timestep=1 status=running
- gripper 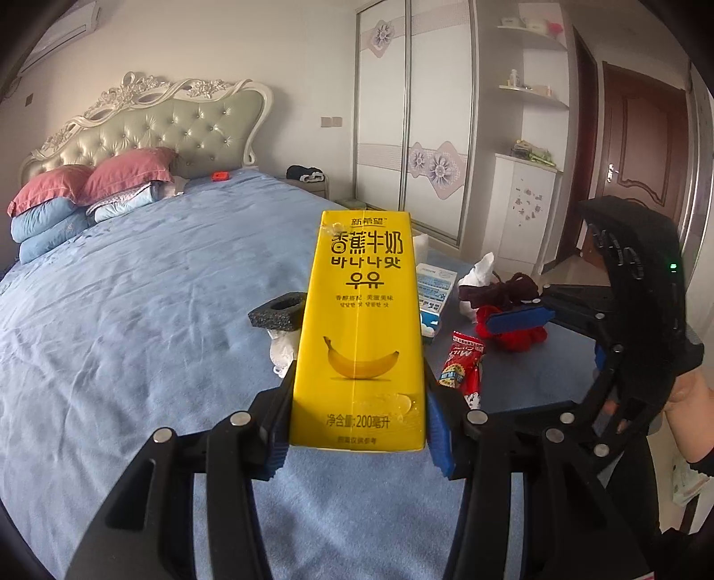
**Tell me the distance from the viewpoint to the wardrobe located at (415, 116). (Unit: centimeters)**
153.0 cm

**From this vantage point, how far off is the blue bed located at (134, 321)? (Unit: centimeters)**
28.6 cm

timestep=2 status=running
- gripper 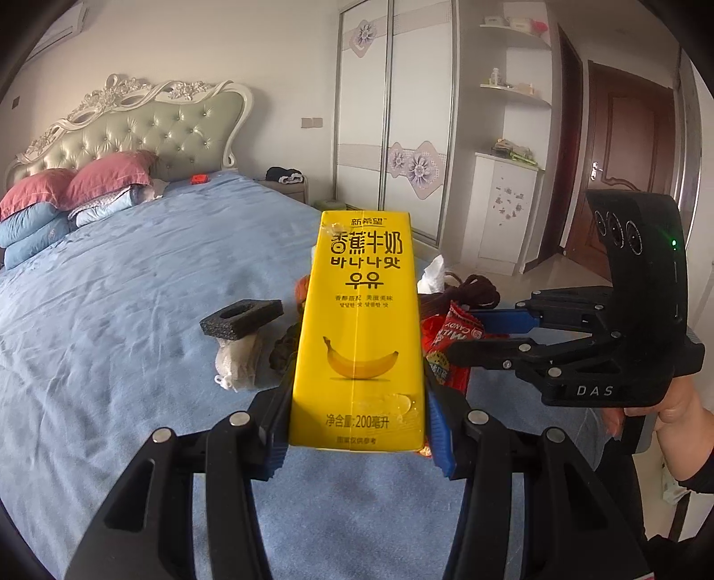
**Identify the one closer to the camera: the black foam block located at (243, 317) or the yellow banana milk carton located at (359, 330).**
The yellow banana milk carton

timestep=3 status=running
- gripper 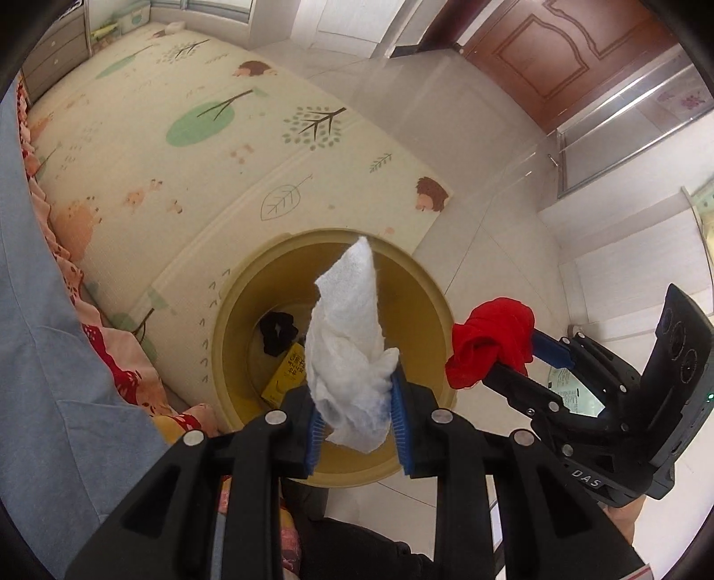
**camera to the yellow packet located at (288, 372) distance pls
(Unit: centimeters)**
46.5 cm

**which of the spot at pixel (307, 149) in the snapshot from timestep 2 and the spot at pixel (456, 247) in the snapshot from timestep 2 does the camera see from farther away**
The spot at pixel (307, 149) in the snapshot from timestep 2

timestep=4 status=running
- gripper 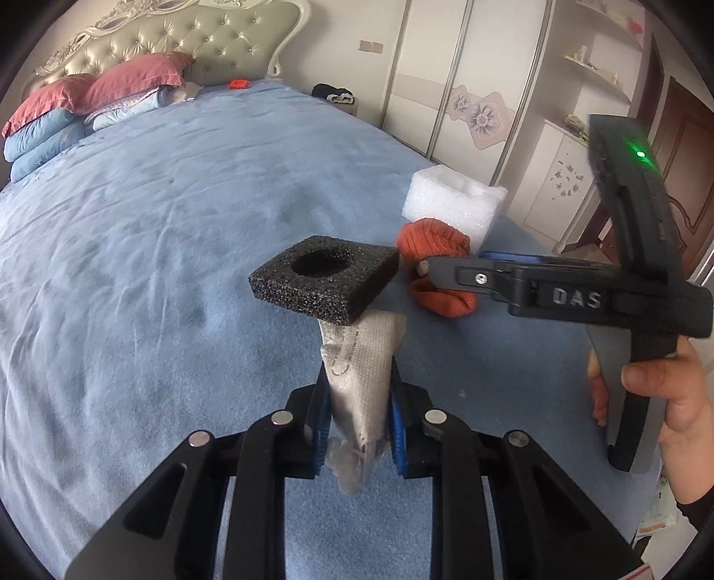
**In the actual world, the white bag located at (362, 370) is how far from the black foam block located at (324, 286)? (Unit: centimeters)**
4.7 cm

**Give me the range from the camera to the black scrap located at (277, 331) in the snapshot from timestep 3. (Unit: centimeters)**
49.3 cm

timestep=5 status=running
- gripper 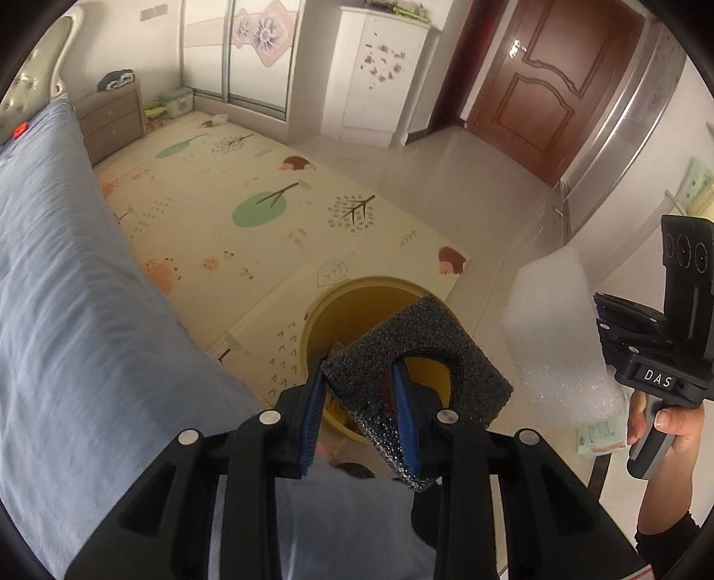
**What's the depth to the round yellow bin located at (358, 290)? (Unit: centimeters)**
46.9 cm

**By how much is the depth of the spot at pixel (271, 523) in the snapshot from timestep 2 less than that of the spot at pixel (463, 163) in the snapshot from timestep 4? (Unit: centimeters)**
132.2 cm

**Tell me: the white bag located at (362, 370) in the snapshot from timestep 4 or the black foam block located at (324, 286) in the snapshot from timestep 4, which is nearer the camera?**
The white bag

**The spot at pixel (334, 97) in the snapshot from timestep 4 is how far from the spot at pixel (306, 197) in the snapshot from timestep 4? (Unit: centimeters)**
161.0 cm

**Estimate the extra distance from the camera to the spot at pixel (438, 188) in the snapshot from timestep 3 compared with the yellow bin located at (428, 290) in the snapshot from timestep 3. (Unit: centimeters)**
43.2 cm

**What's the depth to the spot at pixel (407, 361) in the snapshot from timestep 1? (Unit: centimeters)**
9.6 cm

